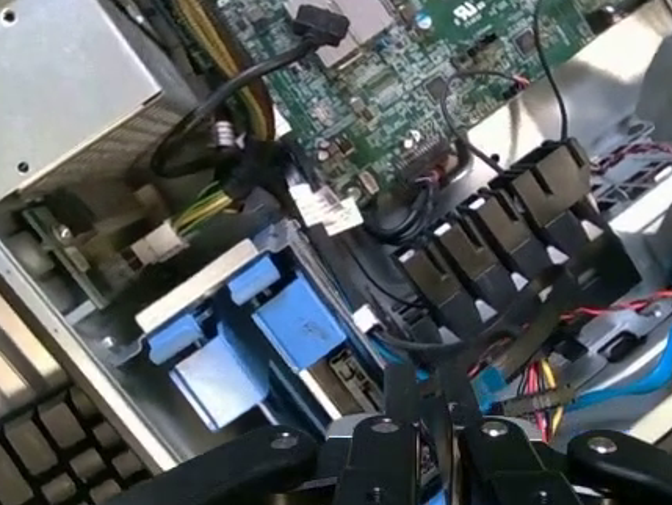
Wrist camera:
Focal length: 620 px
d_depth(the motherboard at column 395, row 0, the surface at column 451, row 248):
55 mm
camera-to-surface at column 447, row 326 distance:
280 mm
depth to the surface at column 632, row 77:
362 mm
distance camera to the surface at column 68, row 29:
178 mm
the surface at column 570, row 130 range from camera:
362 mm
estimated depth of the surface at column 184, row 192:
337 mm
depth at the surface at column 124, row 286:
228 mm
